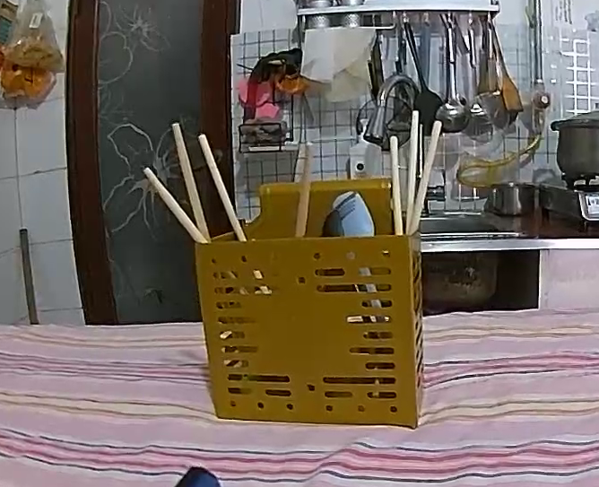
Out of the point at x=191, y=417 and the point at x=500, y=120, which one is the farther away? The point at x=500, y=120
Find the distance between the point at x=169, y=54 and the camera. ~174 centimeters
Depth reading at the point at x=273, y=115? ~168 centimeters
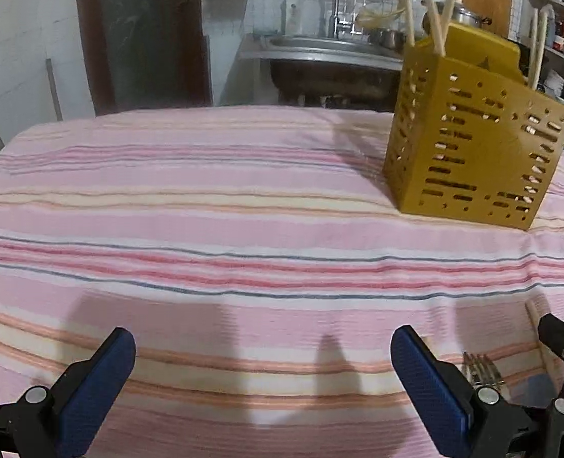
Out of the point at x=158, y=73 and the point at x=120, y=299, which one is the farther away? The point at x=158, y=73
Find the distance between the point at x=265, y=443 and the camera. ~11 centimeters
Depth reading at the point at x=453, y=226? ~23 centimeters
